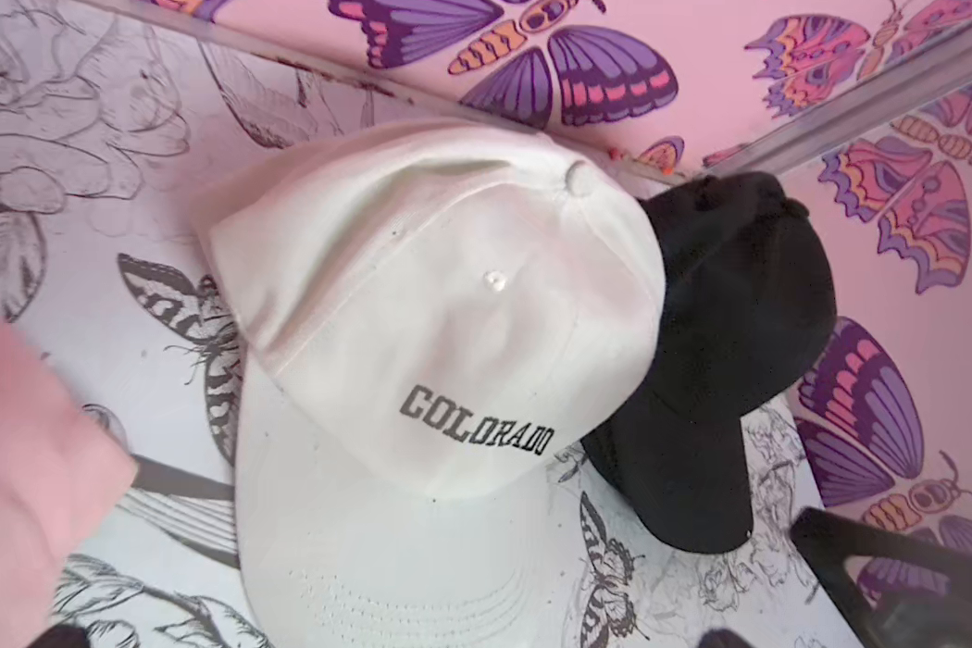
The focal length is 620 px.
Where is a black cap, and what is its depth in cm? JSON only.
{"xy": [750, 313], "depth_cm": 34.2}
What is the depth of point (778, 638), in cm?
46.9
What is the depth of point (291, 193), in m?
0.241
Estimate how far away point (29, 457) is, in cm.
19.2
